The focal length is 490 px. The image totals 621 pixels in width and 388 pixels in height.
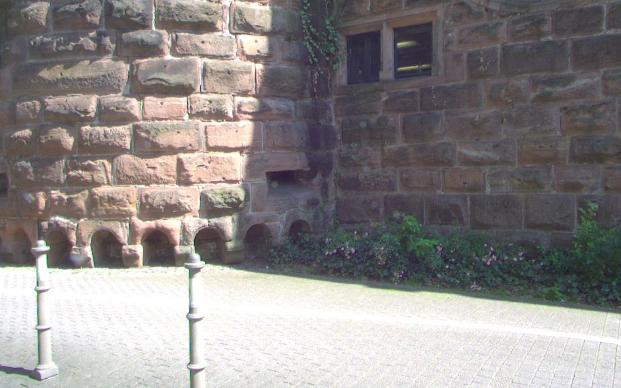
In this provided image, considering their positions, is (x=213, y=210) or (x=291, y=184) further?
(x=291, y=184)

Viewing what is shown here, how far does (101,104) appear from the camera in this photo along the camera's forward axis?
22.2 feet

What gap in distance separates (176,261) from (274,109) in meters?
2.57

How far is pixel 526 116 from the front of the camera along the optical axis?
6483 mm

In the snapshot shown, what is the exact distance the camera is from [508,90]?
21.7ft

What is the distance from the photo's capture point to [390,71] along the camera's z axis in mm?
7585

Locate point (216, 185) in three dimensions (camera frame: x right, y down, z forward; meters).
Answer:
(-1.34, -0.11, 7.01)

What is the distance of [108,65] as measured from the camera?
6732 mm

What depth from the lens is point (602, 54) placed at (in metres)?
5.96

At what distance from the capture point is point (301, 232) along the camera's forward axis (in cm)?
798

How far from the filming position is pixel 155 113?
22.3 ft

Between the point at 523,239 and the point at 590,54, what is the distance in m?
2.42

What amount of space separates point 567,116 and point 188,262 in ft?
17.9

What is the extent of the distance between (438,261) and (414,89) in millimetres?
2647

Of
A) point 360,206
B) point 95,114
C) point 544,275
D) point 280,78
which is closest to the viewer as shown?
point 544,275

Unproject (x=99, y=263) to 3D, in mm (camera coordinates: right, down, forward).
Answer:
(-3028, 961, 7106)

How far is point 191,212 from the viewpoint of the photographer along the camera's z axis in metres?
6.94

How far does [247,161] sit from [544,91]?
4180 millimetres

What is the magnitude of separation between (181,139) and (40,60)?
91.3 inches

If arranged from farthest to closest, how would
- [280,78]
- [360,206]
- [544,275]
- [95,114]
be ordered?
[360,206], [280,78], [95,114], [544,275]

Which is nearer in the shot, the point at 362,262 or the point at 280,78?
the point at 362,262

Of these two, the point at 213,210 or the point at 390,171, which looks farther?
the point at 390,171

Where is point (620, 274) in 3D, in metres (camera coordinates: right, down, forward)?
(3.39, 0.85, 5.26)
